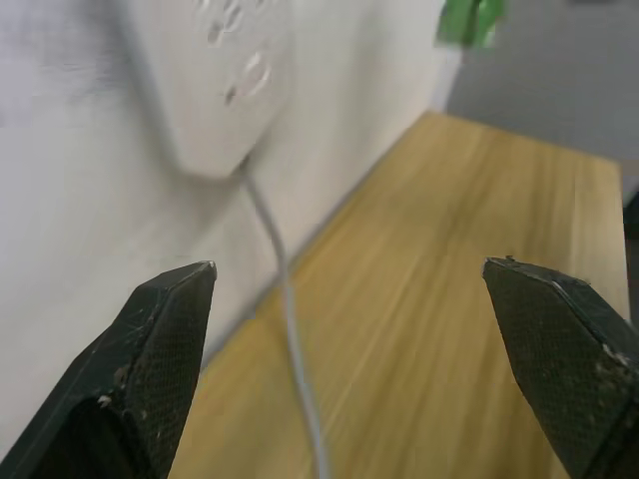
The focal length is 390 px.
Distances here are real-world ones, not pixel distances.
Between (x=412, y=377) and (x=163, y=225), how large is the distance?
216 millimetres

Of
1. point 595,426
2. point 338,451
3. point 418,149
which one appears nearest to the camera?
point 595,426

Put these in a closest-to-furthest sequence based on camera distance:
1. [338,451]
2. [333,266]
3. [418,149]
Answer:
[338,451], [333,266], [418,149]

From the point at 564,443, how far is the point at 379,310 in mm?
278

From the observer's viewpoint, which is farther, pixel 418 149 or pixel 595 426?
pixel 418 149

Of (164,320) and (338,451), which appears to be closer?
(164,320)

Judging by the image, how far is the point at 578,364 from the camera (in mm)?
67

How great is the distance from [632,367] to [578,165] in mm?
599

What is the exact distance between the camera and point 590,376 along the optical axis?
0.064 metres

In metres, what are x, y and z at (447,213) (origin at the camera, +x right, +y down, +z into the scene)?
(0.147, -0.030, 0.449)

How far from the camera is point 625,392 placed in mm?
57

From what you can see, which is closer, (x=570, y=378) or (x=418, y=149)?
(x=570, y=378)

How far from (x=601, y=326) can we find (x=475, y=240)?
1.220ft

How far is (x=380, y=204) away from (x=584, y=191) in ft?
0.904

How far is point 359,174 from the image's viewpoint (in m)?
0.478

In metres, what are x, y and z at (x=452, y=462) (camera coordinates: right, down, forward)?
(0.089, 0.149, 0.258)

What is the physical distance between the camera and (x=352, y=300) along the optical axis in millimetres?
353

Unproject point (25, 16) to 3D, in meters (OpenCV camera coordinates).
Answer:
(-0.085, -0.064, 0.111)

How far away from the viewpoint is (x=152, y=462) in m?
0.065

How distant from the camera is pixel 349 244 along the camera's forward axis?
40.7 centimetres

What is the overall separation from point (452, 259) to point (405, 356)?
0.127 metres

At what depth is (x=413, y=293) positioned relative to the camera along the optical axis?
14.22 inches

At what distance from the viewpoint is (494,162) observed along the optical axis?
1.774 ft
